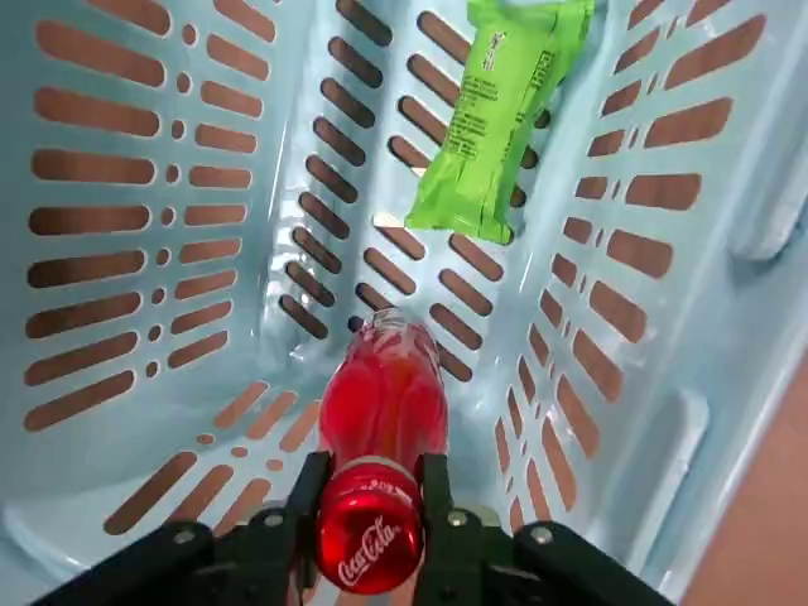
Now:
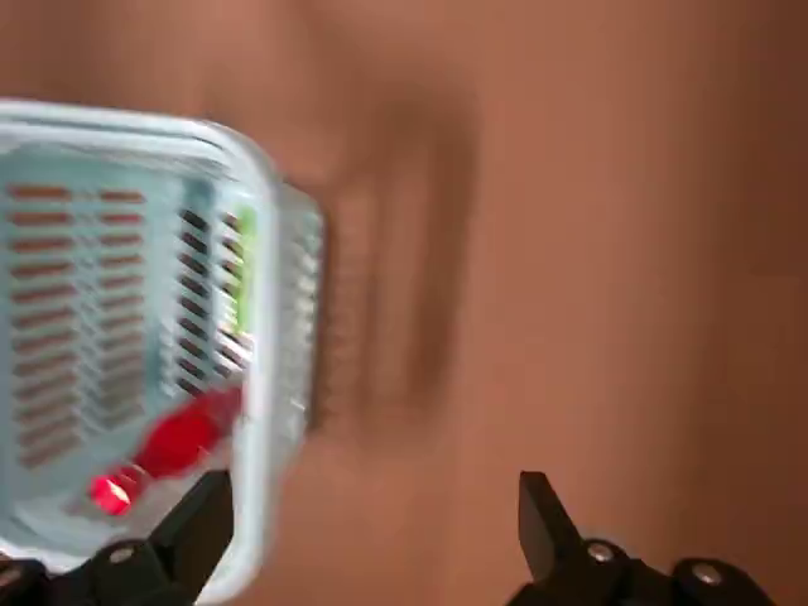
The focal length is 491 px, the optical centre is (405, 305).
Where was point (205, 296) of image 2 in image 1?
[360, 161]
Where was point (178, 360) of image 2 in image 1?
[291, 269]
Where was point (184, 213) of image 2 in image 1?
[351, 4]
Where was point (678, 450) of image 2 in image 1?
out of view
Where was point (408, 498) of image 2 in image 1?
hidden
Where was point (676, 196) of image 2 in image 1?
out of view
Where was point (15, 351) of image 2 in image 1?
[34, 170]
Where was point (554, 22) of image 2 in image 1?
out of view
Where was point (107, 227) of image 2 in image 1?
out of view
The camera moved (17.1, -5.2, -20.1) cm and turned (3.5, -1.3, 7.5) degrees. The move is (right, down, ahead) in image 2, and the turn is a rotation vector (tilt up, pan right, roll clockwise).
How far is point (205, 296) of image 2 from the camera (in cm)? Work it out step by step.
In image 1: (360, 161)
Lens distortion: small
Without the rotation = (360, 161) rotated by (-3.5, 1.3, -7.5) degrees = (356, 199)
Shift in x = 356 - 205 = 151 px
Pixels from centre = 356 - 405 = -49 px
Depth = (focal length · move right - pixels from centre · move ahead) / shift = (491 · 17.1 - (-49) · (-20.1)) / 151 = (8396.1 - 984.9) / 151 = 7411.2 / 151 = 49.1 cm
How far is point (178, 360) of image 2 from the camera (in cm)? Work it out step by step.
In image 1: (291, 269)
Lens distortion: small
Without the rotation = (291, 269) rotated by (-3.5, 1.3, -7.5) degrees = (301, 313)
Shift in x = 301 - 178 = 123 px
Pixels from centre = 301 - 405 = -104 px
Depth = (focal length · move right - pixels from centre · move ahead) / shift = (491 · 17.1 - (-104) · (-20.1)) / 123 = (8396.1 - 2090.4) / 123 = 6305.7 / 123 = 51.3 cm
